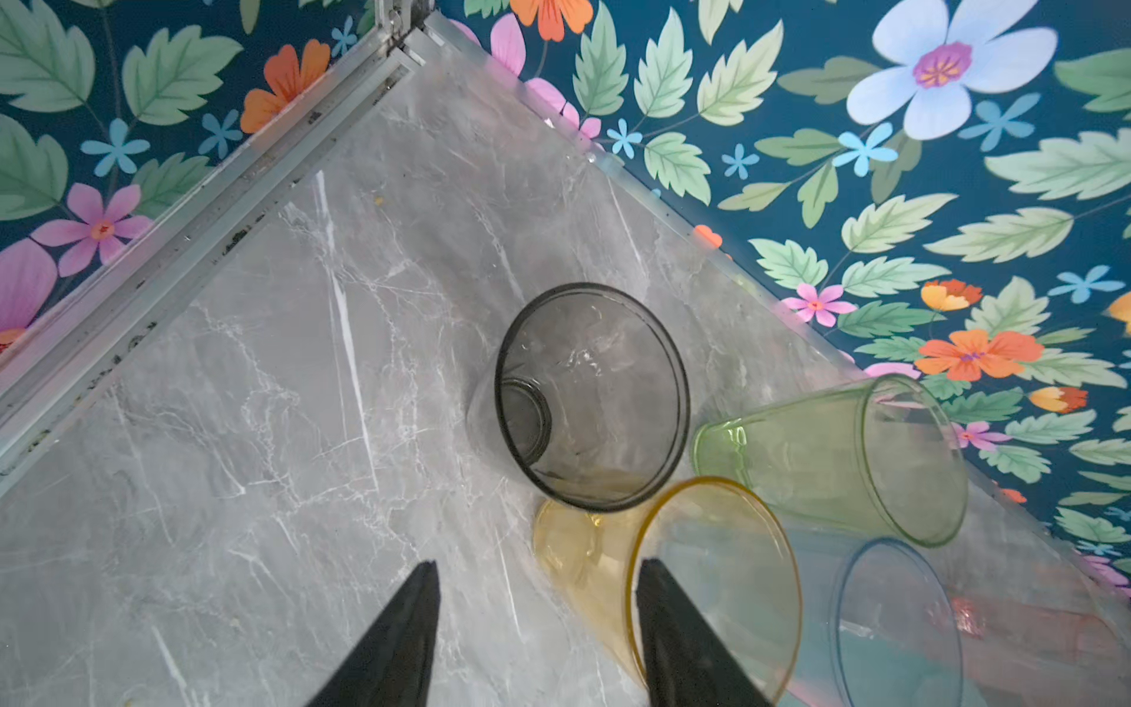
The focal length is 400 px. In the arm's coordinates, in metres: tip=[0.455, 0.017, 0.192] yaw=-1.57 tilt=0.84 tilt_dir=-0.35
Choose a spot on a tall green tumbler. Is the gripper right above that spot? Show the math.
Tall green tumbler: at (850, 458)
Spot straight below the gripper: (438, 529)
Error right in the image ~ 0.185 m
Error up in the image ~ 0.034 m
Image right, in the arm's axes = (cos(yaw), sin(yaw)) = (cos(-1.57), sin(-1.57)) = (0.001, -1.000)
Image up, in the arm's axes = (-sin(yaw), cos(yaw)) = (1.000, 0.001)
Move = error right * image right + error up * image up = 0.185 * (0.001, -1.000) + 0.034 * (1.000, 0.001) = (0.034, -0.185) m
Target = tip + move = (0.455, 0.017) + (0.034, -0.185) = (0.489, -0.168) m
Distance to move = sqrt(0.034**2 + (-0.185)**2) = 0.188 m
Lined up (within 0.02 m)? 0.188 >= 0.02, so no
